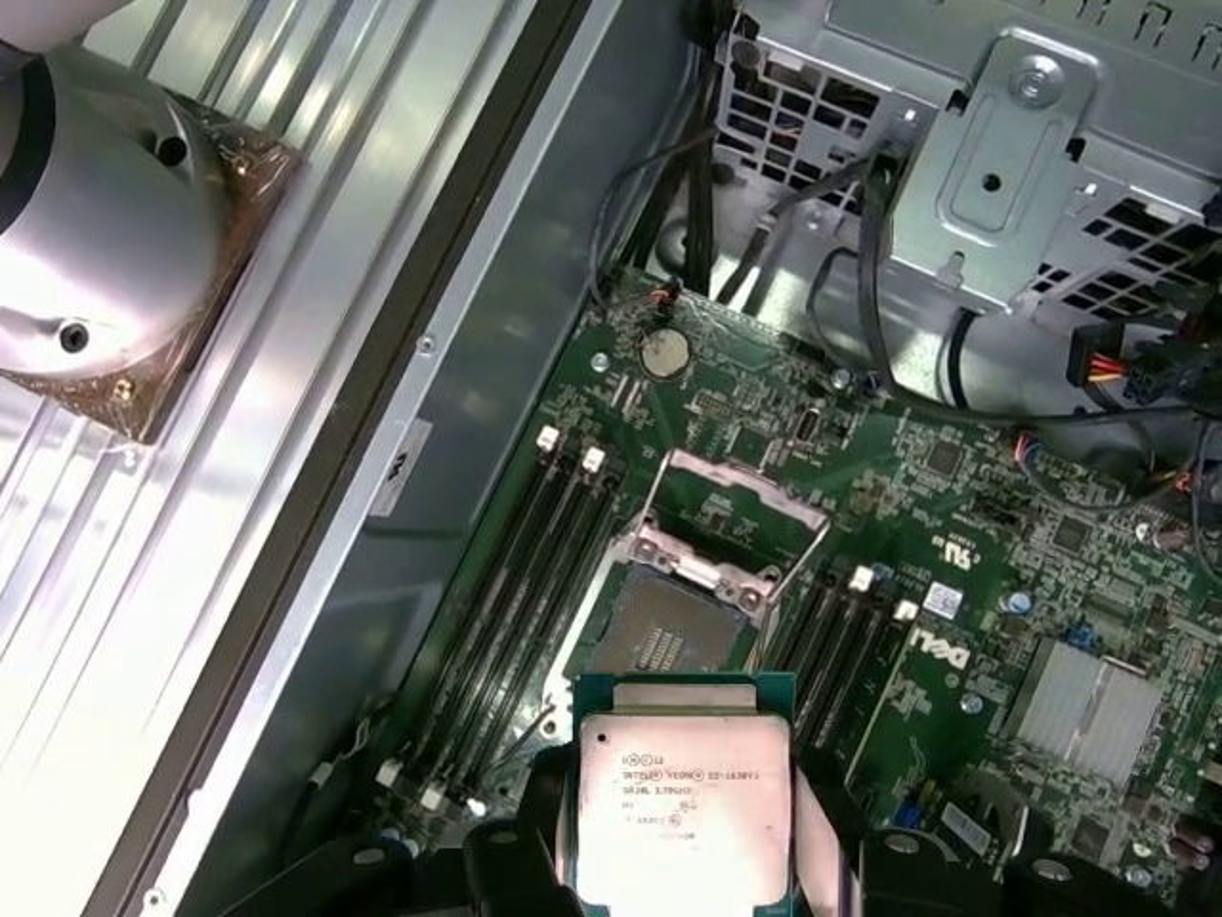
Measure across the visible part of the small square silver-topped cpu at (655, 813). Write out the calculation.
Real size ≈ 4.1 cm
Edge pixels: (579, 813), (789, 813)
Size in pixels = 789 - 579 = 210 px
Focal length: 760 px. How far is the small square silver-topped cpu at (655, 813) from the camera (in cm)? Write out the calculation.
Depth = focal length · real size / size in pixels = 760 · 4.1 / 210 = 14.8 cm
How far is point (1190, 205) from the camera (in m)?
0.236
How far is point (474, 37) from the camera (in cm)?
36.1
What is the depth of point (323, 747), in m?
0.270
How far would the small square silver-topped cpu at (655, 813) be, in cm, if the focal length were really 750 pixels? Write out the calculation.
Depth = focal length · real size / size in pixels = 750 · 4.1 / 210 = 14.6 cm
